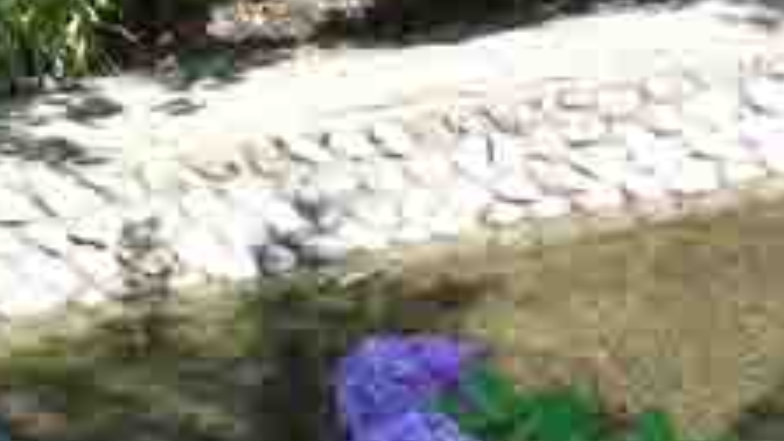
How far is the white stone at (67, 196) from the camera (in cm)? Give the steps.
Edges: (33, 200), (109, 200)
Real size: about 37.9 cm
Size in the image = 109 - 33 = 76 px
Focal length: about 2210 px
Distance from the camera = focal length * real size / size in the image = 2210 * 37.9 / 76 = 1102.1 cm
